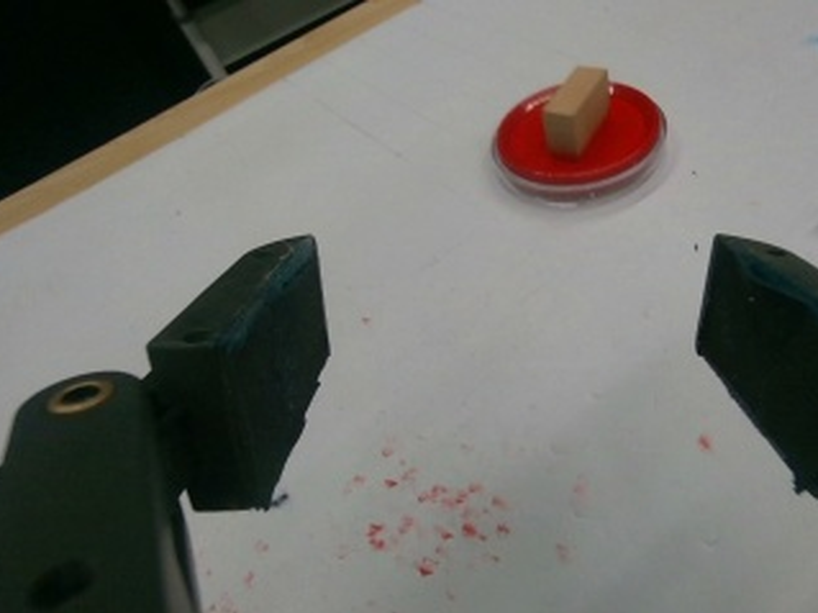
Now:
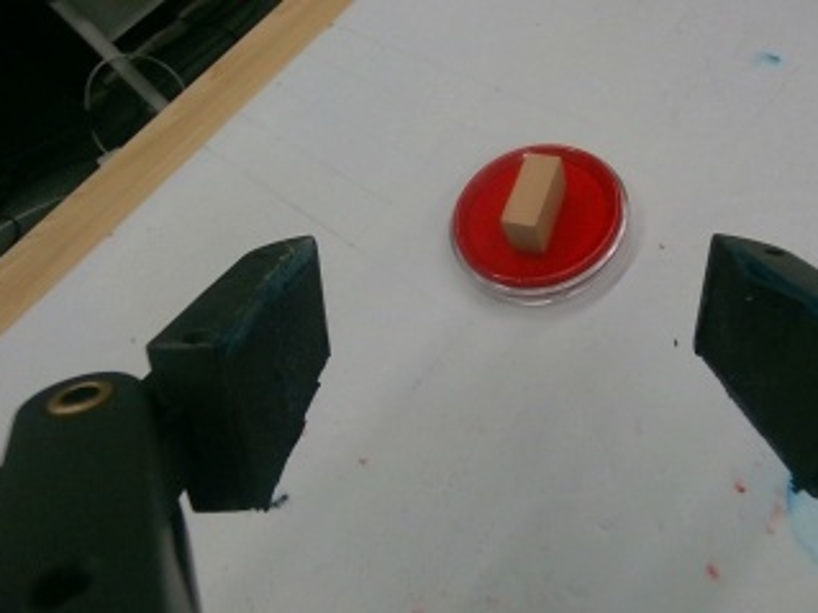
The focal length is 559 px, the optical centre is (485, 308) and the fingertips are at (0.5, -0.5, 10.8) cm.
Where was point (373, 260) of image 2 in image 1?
[414, 167]
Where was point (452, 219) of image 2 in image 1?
[496, 134]
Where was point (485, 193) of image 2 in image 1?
[531, 109]
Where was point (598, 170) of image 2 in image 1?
[641, 102]
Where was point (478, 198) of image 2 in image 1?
[523, 114]
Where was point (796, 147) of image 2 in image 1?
out of view
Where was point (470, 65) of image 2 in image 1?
[536, 30]
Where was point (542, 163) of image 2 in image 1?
[587, 73]
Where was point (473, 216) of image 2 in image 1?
[516, 126]
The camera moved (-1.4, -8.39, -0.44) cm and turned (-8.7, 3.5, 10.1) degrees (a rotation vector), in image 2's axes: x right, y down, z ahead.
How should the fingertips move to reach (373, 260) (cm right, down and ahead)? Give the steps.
In image 1: (414, 167)
Lens distortion: small
With the camera's turn undone = (414, 167) rotated by (8.7, -3.5, -10.1) degrees = (342, 90)
Parallax in y = 90 - 260 = -170 px
Pixels from centre = 90 - 308 = -218 px
Depth = (focal length * move down - pixels from centre * move ahead) / parallax = (559 * (-8.39) - (-218) * (-0.44)) / (-170) = (-4690.01 - 95.92) / (-170) = -4785.93 / (-170) = 28.2 cm
Right of the camera = (x - centre x) * depth / focal length = (373 - 485) * 28.2 / 559 = -5.7 cm
Down from the camera = (y - centre y) * depth / focal length = (260 - 308) * 28.2 / 559 = -2.4 cm
From the fingertips = (right, down, depth) - fingertips = (-5.7, -2.4, 28.2) - (0.5, -0.5, 10.8) = (-6.2, -1.9, 17.4) cm
Would closing now pinch that exact spot? no
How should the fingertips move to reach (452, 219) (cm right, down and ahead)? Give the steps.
In image 1: (496, 134)
Lens distortion: small
With the camera's turn undone = (496, 134) rotated by (8.7, -3.5, -10.1) degrees = (421, 39)
Parallax in y = 39 - 219 = -180 px
Pixels from centre = 39 - 308 = -269 px
Depth = (focal length * move down - pixels from centre * move ahead) / parallax = (559 * (-8.39) - (-269) * (-0.44)) / (-180) = (-4690.01 - 118.36) / (-180) = -4808.37 / (-180) = 26.7 cm
Right of the camera = (x - centre x) * depth / focal length = (452 - 485) * 26.7 / 559 = -1.6 cm
Down from the camera = (y - centre y) * depth / focal length = (219 - 308) * 26.7 / 559 = -4.3 cm
From the fingertips = (right, down, depth) - fingertips = (-1.6, -4.3, 26.7) - (0.5, -0.5, 10.8) = (-2.1, -3.8, 15.9) cm
Would closing now pinch that exact spot? no
